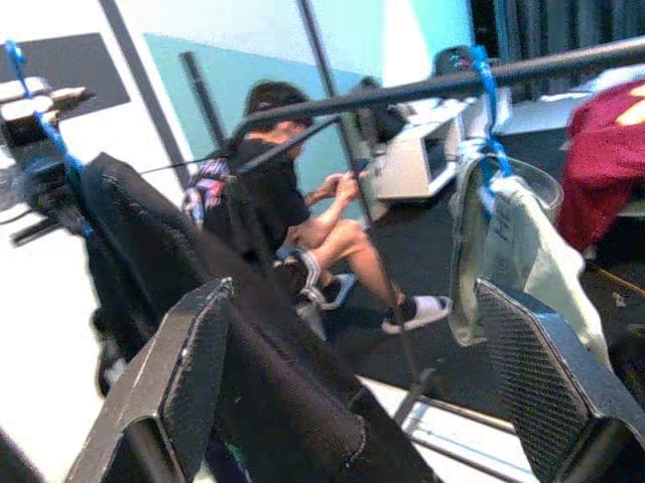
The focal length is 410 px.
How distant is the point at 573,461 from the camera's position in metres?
0.071

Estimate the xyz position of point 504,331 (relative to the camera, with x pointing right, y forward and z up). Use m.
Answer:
(0.044, 0.097, -0.023)

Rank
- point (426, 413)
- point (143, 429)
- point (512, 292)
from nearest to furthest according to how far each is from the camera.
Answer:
point (143, 429) < point (512, 292) < point (426, 413)

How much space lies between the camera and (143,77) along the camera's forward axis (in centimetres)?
124.7

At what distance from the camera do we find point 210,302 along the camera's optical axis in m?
0.094

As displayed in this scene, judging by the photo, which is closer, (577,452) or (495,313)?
(577,452)

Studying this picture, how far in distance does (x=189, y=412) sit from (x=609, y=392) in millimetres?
74

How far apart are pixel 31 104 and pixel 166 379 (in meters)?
0.429

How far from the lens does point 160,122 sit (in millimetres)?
1301

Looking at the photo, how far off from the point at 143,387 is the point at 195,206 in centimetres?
104.2

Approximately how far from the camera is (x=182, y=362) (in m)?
0.077

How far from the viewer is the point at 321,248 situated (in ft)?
3.971

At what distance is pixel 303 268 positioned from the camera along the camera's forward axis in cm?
116.7

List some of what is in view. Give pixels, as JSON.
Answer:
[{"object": "seated person", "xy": [287, 206]}]

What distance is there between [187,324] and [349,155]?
748 mm

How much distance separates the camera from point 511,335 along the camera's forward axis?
0.306 ft

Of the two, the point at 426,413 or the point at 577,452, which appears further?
the point at 426,413

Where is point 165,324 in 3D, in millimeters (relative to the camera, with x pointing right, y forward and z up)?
(-33, 85, -19)
